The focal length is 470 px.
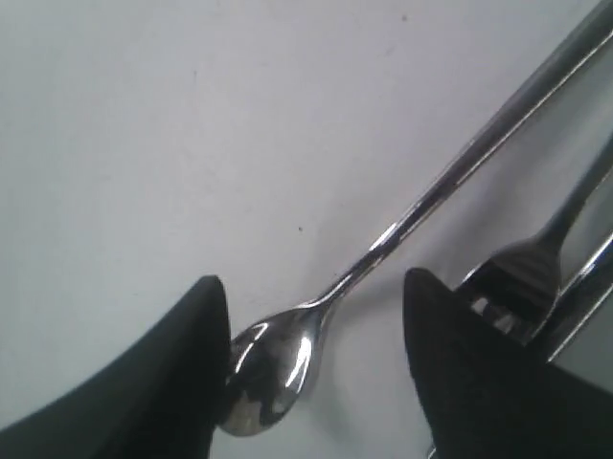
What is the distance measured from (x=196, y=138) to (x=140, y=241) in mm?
45

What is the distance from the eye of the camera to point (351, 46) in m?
0.151

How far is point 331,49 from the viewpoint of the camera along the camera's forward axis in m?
0.153

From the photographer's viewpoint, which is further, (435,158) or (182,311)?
(435,158)

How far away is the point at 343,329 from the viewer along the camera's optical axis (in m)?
0.158

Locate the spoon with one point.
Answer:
[273,368]

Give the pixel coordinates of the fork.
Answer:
[518,276]

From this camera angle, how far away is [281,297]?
16.3 cm

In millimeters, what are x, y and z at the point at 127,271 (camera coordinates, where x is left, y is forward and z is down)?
(67, 180, 23)

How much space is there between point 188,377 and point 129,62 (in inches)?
4.97

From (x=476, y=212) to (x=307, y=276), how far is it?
58 millimetres

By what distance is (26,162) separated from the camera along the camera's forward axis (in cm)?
18.8

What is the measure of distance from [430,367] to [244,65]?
0.116 m

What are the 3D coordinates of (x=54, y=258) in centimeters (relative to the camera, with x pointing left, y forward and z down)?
(9.9, 18.8, 1.9)

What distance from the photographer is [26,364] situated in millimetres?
197

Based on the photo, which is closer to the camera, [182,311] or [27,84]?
[182,311]

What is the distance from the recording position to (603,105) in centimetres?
13.2

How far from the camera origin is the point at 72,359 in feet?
0.621

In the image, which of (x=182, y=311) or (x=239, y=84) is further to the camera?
(x=239, y=84)
